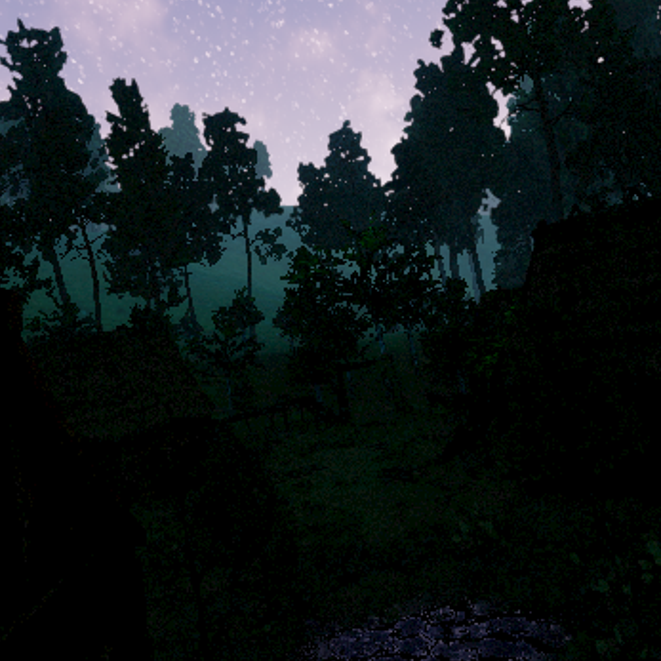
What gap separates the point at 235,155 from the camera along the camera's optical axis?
2869 inches

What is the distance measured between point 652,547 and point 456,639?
4.61 m

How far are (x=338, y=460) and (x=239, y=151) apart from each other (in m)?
53.4

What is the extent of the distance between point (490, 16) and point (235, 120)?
32.6m

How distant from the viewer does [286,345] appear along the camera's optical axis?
7750cm

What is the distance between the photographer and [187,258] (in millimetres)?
66355

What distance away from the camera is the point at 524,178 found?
7854 cm

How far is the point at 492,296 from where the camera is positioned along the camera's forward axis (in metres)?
36.9

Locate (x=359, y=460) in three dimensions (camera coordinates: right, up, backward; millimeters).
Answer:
(1193, -5430, -27501)

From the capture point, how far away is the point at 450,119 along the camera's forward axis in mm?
76866

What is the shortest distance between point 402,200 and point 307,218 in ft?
40.7

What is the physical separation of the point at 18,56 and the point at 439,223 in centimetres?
5489

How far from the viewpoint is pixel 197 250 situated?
74.4 meters

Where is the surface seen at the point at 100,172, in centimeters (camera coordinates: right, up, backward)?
(-2844, 1973, -7191)

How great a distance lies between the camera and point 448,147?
255 feet

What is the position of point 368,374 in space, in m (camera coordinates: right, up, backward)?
(3.69, -3.94, -61.70)

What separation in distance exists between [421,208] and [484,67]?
18.8m

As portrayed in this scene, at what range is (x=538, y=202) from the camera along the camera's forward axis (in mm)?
78782
